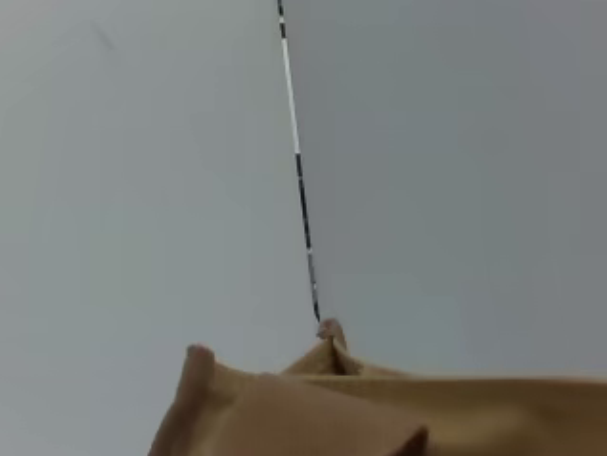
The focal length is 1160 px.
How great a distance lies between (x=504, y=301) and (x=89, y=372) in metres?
0.327

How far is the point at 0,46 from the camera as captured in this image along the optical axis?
2.882ft

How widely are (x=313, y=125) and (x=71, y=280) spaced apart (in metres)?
0.242

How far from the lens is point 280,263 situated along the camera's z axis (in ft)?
3.251

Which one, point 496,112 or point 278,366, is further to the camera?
point 278,366

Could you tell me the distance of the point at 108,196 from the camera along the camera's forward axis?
918 mm

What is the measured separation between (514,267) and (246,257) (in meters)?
0.251

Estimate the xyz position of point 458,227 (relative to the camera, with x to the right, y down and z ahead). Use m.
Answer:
(0.113, -0.001, 0.855)

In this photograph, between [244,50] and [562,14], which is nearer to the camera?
[562,14]

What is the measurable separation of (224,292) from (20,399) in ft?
0.624

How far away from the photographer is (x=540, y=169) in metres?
0.785

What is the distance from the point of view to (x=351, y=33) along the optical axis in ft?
3.034

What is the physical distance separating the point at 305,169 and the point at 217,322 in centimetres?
15.2

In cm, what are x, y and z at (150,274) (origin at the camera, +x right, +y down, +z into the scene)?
(-12.4, 3.8, 93.5)

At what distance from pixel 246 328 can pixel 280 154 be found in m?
0.152

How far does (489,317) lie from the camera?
0.842 meters

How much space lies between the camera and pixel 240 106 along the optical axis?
38.35 inches

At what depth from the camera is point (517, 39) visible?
78.7 cm

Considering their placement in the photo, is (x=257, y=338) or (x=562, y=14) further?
(x=257, y=338)

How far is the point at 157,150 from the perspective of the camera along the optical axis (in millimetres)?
939

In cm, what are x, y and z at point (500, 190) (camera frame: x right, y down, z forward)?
(13.6, -2.6, 81.6)
